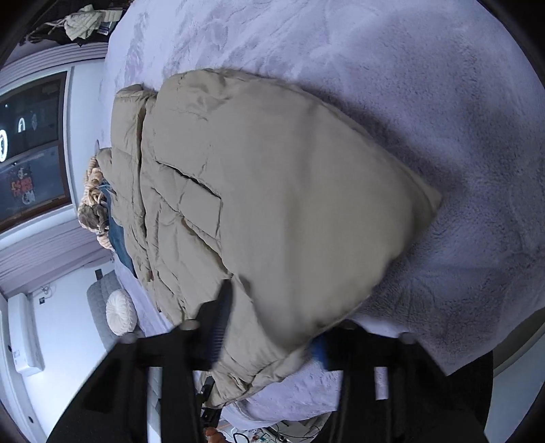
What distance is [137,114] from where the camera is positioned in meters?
0.212

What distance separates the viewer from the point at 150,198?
243mm

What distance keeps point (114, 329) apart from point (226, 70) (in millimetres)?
1815

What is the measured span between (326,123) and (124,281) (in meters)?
1.819

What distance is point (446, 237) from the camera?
61 millimetres

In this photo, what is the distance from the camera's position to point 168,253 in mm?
225

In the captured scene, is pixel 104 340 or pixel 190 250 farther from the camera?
pixel 104 340

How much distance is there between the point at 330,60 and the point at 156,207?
234 millimetres

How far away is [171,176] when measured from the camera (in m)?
0.184

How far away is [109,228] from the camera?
77.9cm

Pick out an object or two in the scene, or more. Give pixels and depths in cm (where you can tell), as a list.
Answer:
- round white cushion [119, 312]: 120.1 cm
- blanket [443, 102]
- jacket [273, 191]

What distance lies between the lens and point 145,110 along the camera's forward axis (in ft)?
0.685

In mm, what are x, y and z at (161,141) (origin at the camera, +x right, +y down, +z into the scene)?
(-106, -91, 177)

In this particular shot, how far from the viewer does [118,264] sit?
1383mm

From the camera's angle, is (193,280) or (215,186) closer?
(215,186)

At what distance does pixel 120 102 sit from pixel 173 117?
0.727 feet

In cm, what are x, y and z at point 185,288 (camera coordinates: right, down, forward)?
(-9.2, 6.4, 21.8)

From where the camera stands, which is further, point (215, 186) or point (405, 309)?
point (215, 186)
